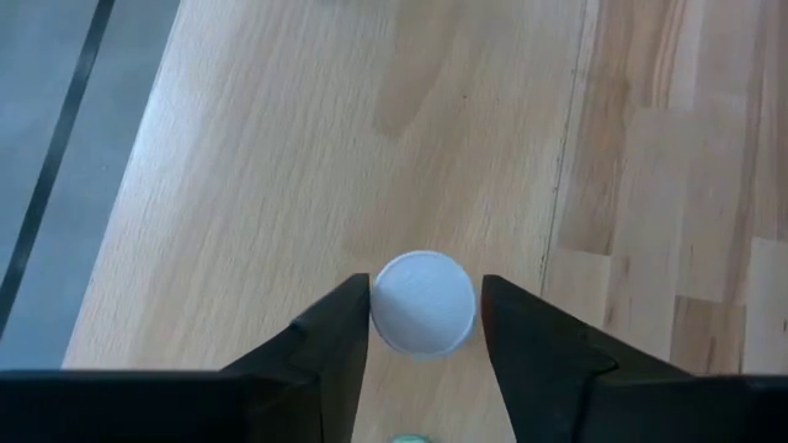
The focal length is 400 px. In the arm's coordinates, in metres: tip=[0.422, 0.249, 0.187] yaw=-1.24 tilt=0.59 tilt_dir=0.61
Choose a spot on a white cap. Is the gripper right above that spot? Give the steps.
White cap: pixel (422, 302)
Spot straight below the gripper: (433, 294)
Offset right in the picture ~ -0.001 m
Offset up in the picture ~ -0.003 m
Picture right, in the arm's axes = (cos(yaw), sin(yaw)) = (cos(-1.24), sin(-1.24)) = (0.325, -0.946)
Picture up, in the arm's axes = (-sin(yaw), cos(yaw)) = (0.946, 0.325)
Move = offset right * picture right + offset up * picture up = -0.001 * (0.325, -0.946) + (-0.003) * (0.946, 0.325) = (-0.003, 0.000) m
New position = tip + move = (0.422, 0.249) + (-0.003, 0.000) = (0.419, 0.249) m
Distance to move = sqrt((-0.003)**2 + 0.000**2) = 0.003 m
Lined up (within 0.02 m)? 0.003 < 0.02, so yes
